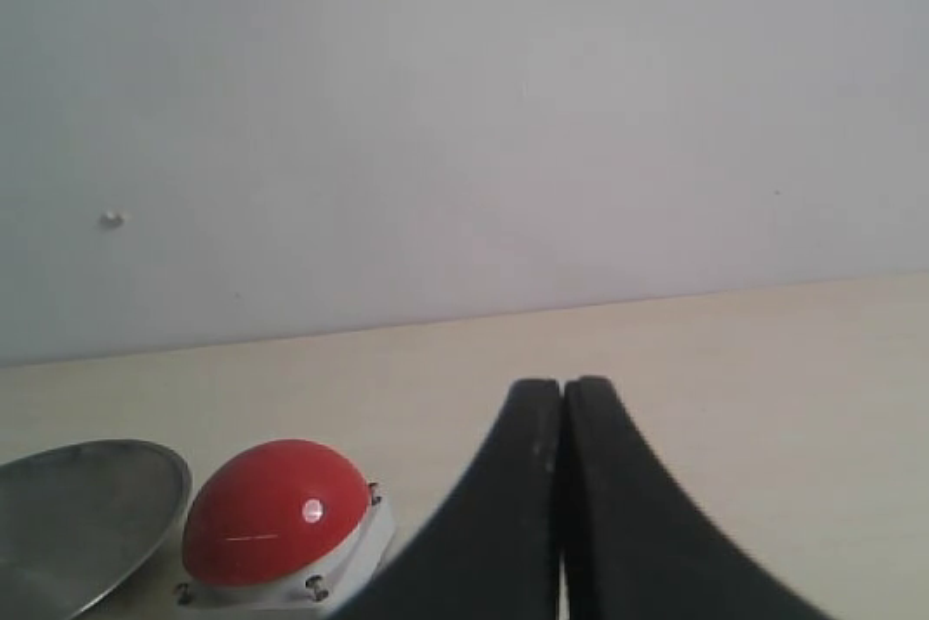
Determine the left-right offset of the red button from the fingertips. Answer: left by 12.7 centimetres
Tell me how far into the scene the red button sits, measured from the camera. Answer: ~41.2 centimetres
